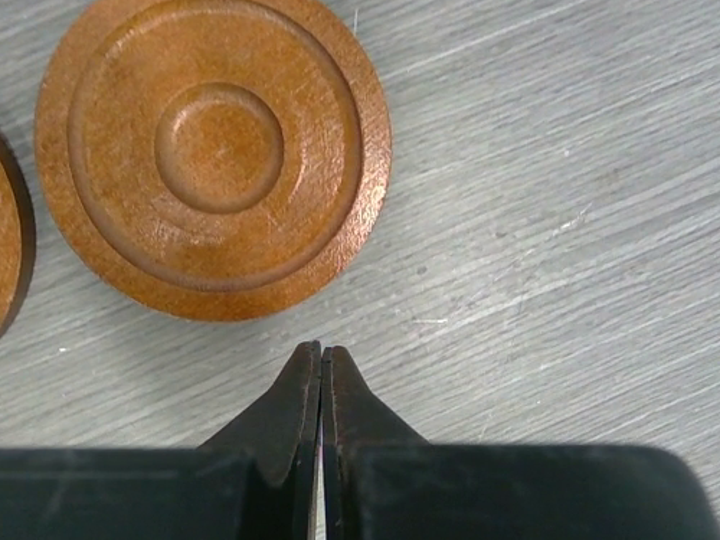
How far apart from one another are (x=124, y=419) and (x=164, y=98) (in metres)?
0.109

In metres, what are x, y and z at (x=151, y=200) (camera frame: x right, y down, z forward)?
(-0.065, -0.022, 0.174)

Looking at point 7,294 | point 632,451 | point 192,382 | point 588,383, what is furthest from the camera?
point 588,383

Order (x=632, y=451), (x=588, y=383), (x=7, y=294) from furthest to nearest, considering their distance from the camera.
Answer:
1. (x=588, y=383)
2. (x=7, y=294)
3. (x=632, y=451)

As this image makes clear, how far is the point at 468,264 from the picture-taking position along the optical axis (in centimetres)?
20.4

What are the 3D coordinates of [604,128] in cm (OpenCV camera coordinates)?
(8.6, -5.0, 20.5)

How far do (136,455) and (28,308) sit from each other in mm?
177

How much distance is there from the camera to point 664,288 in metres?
0.218

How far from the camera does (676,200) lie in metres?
0.214

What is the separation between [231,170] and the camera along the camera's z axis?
182 mm

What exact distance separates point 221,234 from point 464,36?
10.4 centimetres

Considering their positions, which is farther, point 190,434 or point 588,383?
point 588,383

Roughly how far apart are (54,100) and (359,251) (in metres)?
0.106

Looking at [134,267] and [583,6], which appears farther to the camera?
[583,6]

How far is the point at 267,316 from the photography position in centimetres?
19.4

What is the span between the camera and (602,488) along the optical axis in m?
0.033

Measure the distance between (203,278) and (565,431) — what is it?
148 millimetres

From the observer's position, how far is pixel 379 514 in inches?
1.25

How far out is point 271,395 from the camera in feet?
0.340

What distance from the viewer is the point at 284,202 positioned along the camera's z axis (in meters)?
0.181

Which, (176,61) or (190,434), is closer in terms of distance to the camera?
(176,61)

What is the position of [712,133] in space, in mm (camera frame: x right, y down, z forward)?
(127, -50, 212)

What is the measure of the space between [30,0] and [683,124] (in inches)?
8.76
